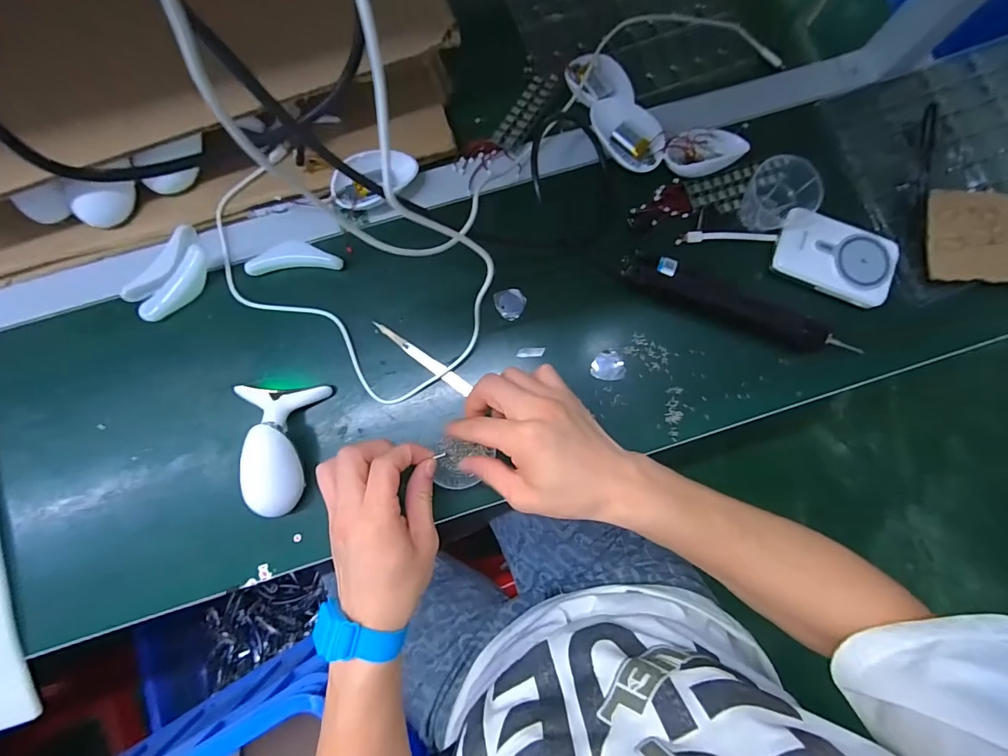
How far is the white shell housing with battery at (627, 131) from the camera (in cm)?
44.8
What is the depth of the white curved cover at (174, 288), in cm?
41.9
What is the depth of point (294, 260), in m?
0.42
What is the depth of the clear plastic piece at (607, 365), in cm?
43.3
